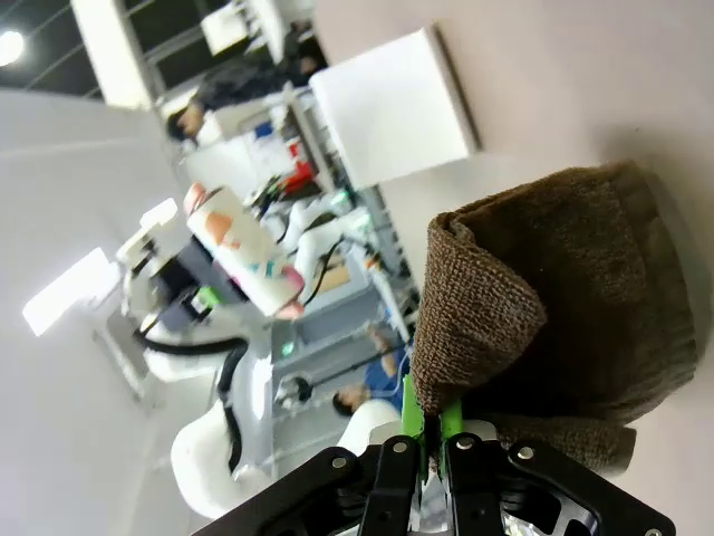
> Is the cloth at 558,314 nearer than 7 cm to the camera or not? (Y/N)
N
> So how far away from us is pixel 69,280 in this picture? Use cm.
221.7 cm
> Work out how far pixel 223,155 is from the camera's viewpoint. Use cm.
568.6 cm
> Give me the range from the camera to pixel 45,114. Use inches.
94.3 in
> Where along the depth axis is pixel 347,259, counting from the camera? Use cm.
308.1 cm
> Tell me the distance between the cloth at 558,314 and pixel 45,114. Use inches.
143.4 in
